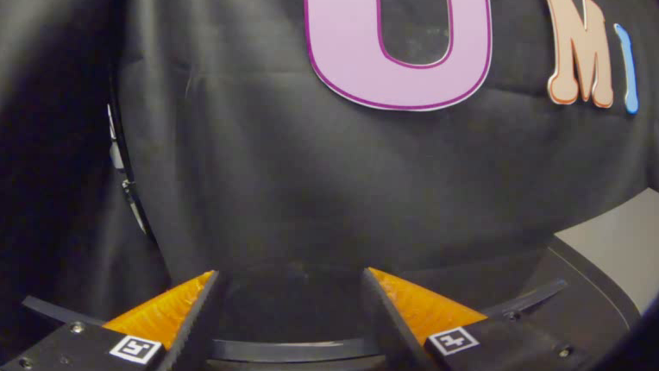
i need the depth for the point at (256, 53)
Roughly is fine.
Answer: Approximately 30 cm.
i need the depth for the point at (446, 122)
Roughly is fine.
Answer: Approximately 34 cm.
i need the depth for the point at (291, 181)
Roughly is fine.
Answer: Approximately 37 cm.
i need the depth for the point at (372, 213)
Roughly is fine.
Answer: Approximately 39 cm.
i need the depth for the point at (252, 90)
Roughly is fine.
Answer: Approximately 32 cm.
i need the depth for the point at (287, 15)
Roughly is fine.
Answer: Approximately 29 cm.
